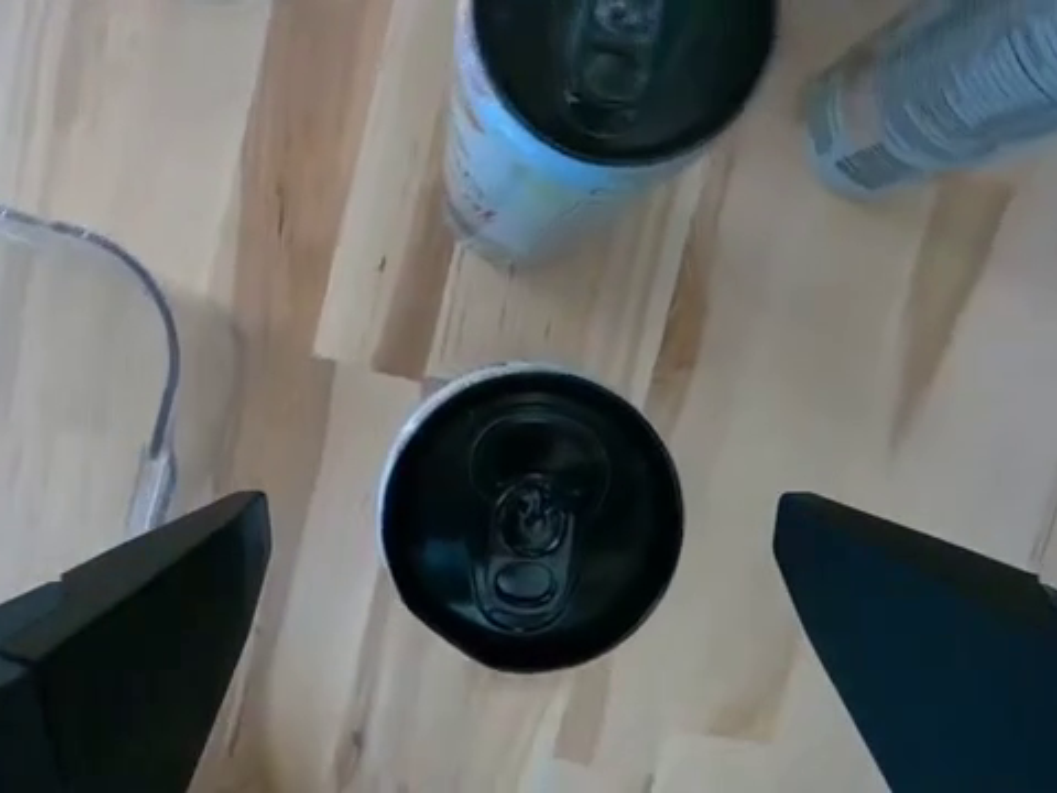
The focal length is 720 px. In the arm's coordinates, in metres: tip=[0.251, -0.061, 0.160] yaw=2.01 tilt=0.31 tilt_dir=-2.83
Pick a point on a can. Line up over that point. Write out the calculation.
Can: at (974, 78)
Where the gripper would land: (521, 507)
Error right in the image ≈ 0.131 m
Error up in the image ≈ 0.103 m
Image right, in the arm's axes = (cos(yaw), sin(yaw)) = (cos(2.01), sin(2.01)) = (-0.425, 0.905)
Image up, in the arm's axes = (-sin(yaw), cos(yaw)) = (-0.905, -0.425)
Move = error right × image right + error up × image up = 0.131 × (-0.425, 0.905) + 0.103 × (-0.905, -0.425) = (-0.149, 0.075) m
Target = tip + move = (0.251, -0.061) + (-0.149, 0.075) = (0.102, 0.014) m
Length of the move = √((-0.149)² + 0.075²) = 0.167 m
Lined up before moving (within 0.02 m)? 0.167 ≥ 0.02, so no
